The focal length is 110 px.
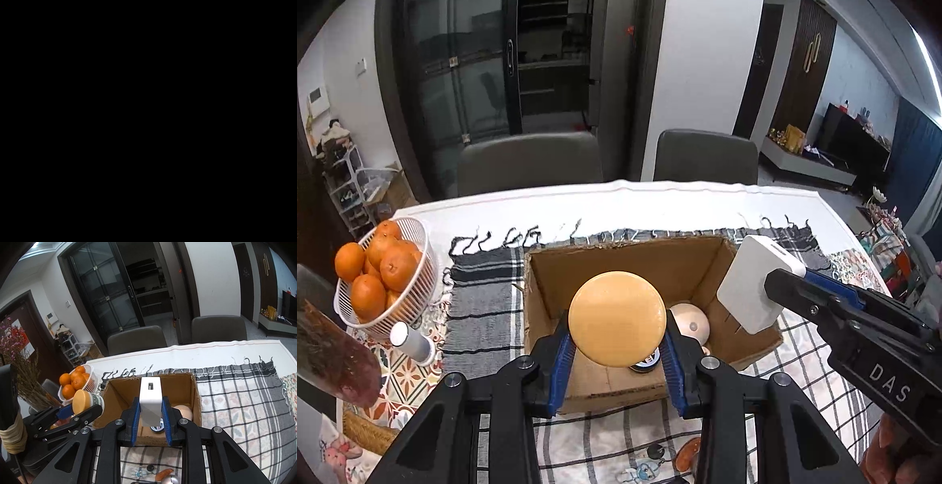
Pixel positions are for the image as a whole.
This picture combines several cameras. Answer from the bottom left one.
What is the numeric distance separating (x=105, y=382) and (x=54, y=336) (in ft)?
5.364

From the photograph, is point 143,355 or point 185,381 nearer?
point 185,381

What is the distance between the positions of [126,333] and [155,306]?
8.978 feet

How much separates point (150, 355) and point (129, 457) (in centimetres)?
47.0

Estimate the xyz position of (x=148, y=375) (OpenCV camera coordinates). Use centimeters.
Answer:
(-0.8, 2.2, 49.6)

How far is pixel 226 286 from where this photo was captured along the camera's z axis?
2.651 feet

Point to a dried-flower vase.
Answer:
(24, 379)

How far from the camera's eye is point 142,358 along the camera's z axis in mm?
594

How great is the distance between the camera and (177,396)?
12.61 inches

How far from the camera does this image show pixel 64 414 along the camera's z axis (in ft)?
0.428

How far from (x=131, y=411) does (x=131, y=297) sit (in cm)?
145.3

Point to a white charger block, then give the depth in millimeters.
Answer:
(150,400), 104 millimeters

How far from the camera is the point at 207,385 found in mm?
375

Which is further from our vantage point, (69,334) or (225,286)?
(69,334)

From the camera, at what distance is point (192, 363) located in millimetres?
471

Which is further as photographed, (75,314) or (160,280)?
(160,280)

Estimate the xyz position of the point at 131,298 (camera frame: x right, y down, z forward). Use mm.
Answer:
(-238, -887, 1198)

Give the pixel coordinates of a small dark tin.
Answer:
[157, 428]

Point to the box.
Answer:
[195, 396]

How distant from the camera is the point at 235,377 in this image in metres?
0.355

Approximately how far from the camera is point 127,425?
74mm
